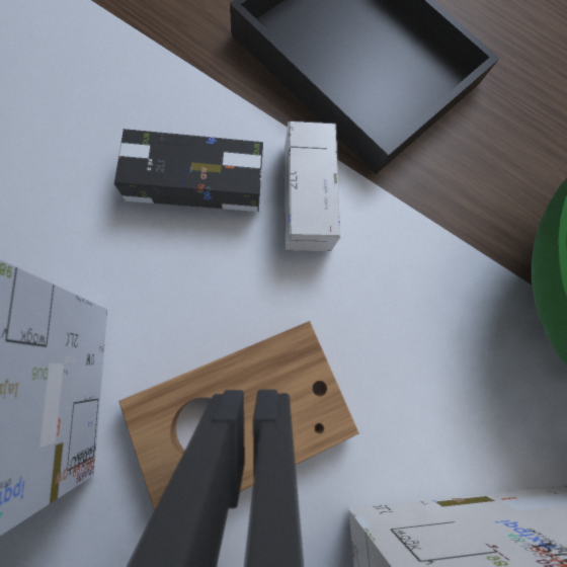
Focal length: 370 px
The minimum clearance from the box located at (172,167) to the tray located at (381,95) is 0.045 meters.
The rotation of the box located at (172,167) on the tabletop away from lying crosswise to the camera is 3 degrees.
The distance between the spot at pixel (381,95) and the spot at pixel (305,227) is 0.108 meters.
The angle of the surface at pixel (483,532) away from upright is 0 degrees.
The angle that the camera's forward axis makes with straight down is 15 degrees.
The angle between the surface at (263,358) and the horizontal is 0 degrees.
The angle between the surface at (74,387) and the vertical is 0 degrees.
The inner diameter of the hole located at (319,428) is 0.005 meters.
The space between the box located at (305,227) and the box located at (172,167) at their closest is 0.013 meters.
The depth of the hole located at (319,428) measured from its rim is 0.008 meters.
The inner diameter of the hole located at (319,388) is 0.007 meters.
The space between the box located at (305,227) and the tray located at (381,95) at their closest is 0.010 meters.
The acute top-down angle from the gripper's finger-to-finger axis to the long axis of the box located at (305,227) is 90 degrees.
